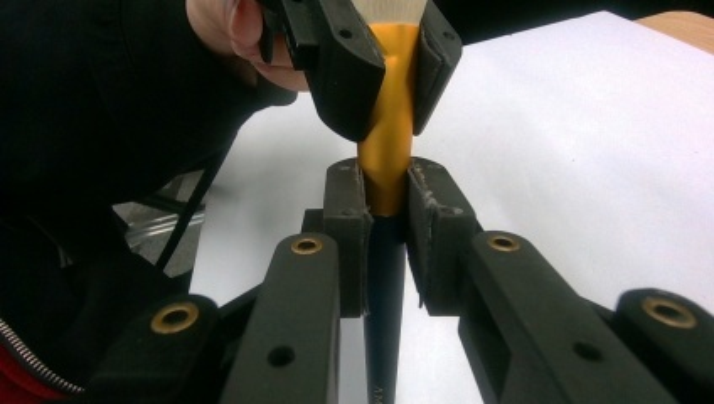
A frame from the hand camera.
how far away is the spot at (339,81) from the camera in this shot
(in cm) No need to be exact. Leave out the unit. 8
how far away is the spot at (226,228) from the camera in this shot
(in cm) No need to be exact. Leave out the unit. 30
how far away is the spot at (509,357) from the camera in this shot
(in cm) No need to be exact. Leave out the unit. 6
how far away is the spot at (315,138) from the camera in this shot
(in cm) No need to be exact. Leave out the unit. 37
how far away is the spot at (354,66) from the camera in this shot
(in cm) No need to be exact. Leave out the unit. 8
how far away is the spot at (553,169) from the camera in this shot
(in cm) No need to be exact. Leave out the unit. 28
